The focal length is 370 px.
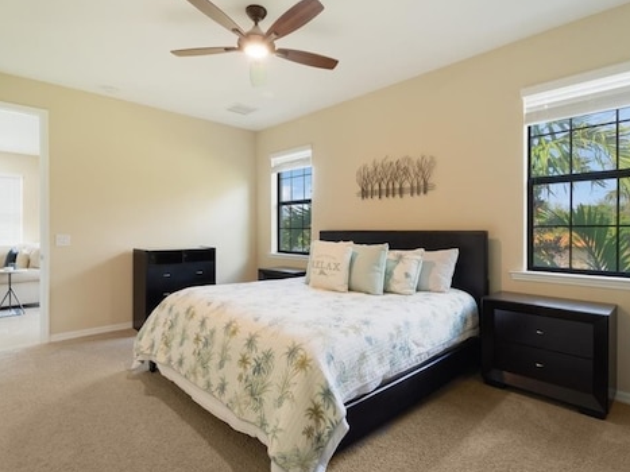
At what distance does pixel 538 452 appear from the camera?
193 centimetres

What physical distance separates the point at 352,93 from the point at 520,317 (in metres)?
2.90

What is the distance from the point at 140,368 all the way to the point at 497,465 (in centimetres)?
271

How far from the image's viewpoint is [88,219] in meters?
4.16

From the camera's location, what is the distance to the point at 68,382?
9.43 feet

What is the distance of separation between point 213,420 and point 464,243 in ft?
7.89

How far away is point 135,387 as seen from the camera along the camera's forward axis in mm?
2766

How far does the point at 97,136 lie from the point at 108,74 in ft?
2.72

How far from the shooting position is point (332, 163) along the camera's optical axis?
456 cm

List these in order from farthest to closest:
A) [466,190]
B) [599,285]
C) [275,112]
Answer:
[275,112] > [466,190] > [599,285]

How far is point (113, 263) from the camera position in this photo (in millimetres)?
4349

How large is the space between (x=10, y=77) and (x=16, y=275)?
3.19 meters

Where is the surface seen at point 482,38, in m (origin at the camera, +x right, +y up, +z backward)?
(1.35, 1.59, -2.94)

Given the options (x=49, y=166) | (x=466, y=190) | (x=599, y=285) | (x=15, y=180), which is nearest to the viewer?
(x=599, y=285)

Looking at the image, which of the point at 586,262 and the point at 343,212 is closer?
the point at 586,262

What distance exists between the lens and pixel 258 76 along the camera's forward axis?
2735 mm

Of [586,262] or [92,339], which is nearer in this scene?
[586,262]

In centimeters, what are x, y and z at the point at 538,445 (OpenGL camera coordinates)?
(123, -115, -199)

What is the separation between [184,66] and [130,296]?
8.88 feet

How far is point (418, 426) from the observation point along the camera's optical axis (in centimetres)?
220

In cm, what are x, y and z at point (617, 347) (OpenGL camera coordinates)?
(210, -77, -252)

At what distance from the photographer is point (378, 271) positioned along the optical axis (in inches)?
120

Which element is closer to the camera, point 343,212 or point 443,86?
point 443,86
